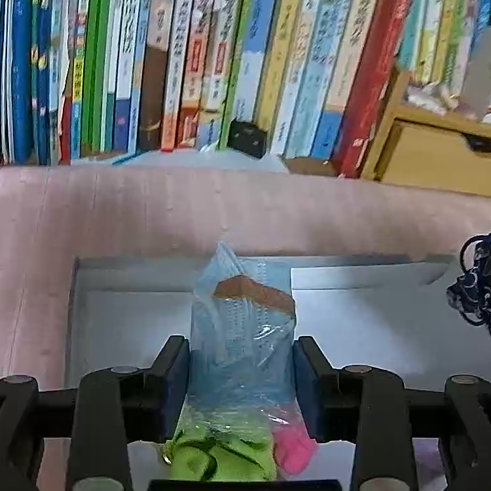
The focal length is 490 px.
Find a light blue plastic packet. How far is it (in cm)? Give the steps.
Position in the image: (241, 336)
Opposite edges: (190, 335), (292, 343)
Span in pixels = sqrt((292 - 190)^2 + (343 - 335)^2) = 102 px
Real span ≈ 3.0 cm
Distance = focal length * real span / span in pixels = 490 * 3.0 / 102 = 14.4 cm
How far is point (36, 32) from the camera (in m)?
0.35
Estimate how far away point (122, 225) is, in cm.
38.9
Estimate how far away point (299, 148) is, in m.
0.52
